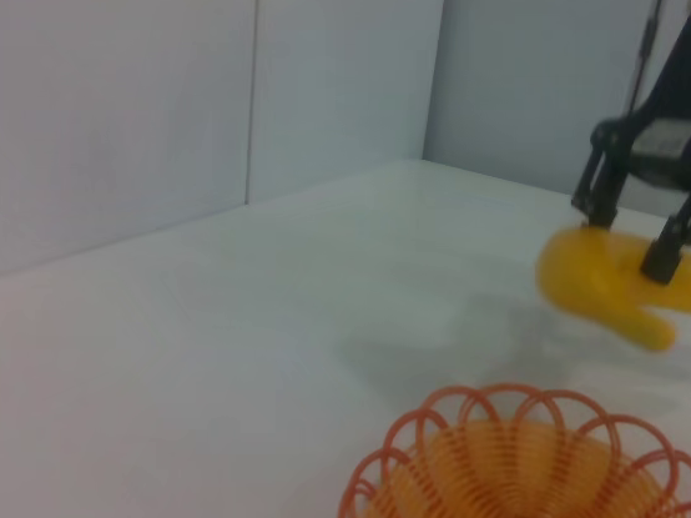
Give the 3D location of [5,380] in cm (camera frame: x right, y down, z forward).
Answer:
(-19.6, 7.0, 44.3)

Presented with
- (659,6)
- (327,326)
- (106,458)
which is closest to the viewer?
(106,458)

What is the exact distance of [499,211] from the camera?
0.852m

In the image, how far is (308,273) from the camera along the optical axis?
0.632m

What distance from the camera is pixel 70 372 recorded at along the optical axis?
458 millimetres

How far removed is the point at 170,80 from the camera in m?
0.643

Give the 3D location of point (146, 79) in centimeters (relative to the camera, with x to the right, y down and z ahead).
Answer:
(-16.2, -14.7, 62.2)

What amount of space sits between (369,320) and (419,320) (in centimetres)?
3.9

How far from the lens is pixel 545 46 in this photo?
38.37 inches

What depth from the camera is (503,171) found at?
41.35 inches

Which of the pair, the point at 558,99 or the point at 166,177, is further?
the point at 558,99

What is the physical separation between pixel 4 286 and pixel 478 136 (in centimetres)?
69.1

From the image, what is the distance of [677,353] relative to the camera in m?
0.566

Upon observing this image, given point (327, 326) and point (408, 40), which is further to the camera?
point (408, 40)

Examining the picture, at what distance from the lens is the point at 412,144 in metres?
1.055

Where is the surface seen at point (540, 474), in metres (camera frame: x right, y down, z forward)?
(0.095, 0.105, 0.372)

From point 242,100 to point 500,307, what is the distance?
0.317 metres

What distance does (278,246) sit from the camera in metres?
0.682

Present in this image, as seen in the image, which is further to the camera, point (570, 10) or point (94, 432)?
point (570, 10)

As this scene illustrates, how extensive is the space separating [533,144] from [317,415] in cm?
68.1

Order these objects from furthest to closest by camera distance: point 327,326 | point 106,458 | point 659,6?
point 659,6 > point 327,326 > point 106,458

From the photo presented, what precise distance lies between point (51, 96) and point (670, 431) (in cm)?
47.4

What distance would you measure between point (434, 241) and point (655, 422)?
12.09 inches
